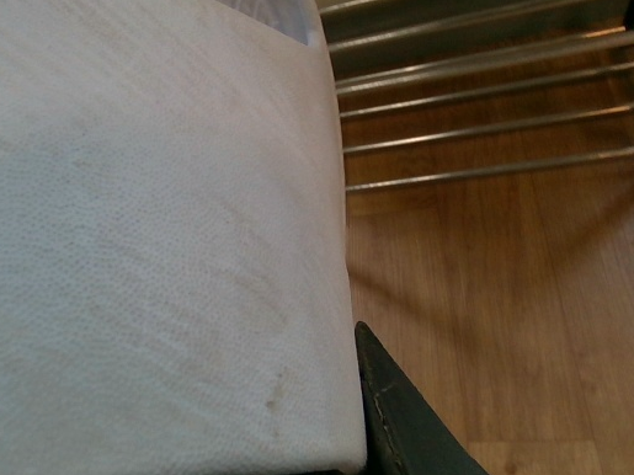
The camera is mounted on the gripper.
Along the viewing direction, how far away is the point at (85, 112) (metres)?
Looks like 0.060 m.
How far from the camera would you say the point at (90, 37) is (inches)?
Its depth is about 2.5 in.
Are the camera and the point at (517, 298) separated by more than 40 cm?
yes
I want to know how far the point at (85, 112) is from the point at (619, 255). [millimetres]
About 546 mm.
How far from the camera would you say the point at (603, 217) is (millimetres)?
514 mm.
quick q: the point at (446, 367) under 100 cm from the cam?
yes
